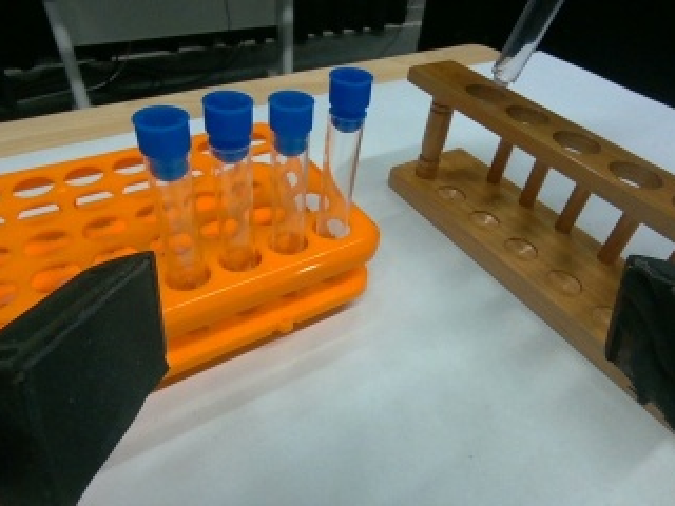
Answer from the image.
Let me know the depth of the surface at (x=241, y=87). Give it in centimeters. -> about 48.0 cm
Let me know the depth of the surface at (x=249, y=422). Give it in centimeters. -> about 19.1 cm
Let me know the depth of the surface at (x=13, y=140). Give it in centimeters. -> about 37.0 cm
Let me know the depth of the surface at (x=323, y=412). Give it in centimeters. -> about 19.7 cm
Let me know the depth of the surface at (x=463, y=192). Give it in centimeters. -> about 30.2 cm
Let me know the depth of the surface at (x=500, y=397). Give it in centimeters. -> about 20.9 cm
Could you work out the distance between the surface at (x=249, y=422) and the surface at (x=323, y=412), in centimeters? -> about 3.1 cm
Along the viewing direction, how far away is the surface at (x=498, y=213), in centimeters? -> about 28.8 cm
